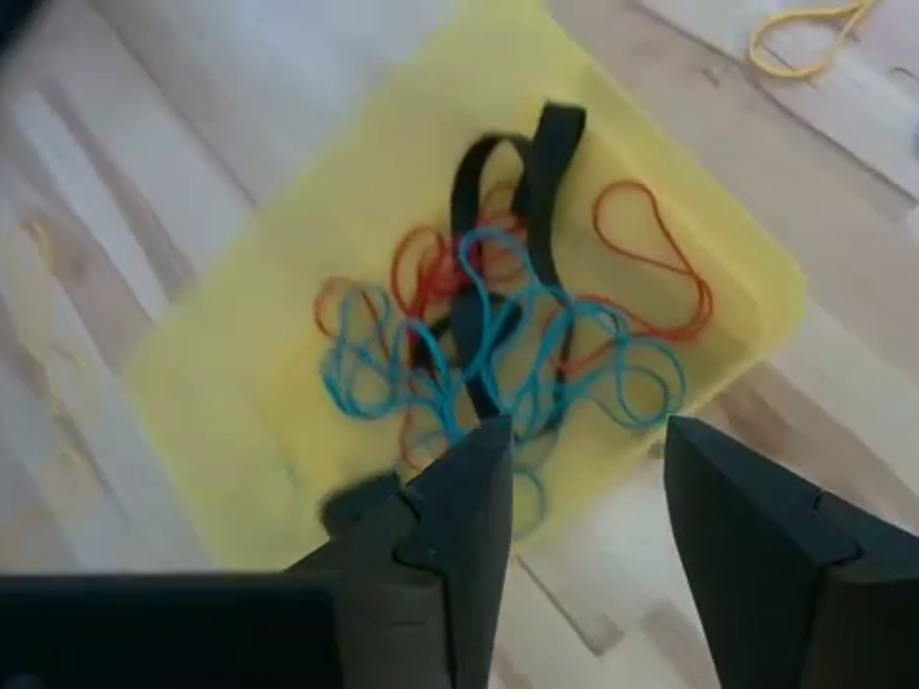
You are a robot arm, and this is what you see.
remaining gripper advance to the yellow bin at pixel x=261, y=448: 20.2 centimetres
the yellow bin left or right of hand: left
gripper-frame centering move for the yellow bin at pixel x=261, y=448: left 16.4 centimetres, then down 11.7 centimetres
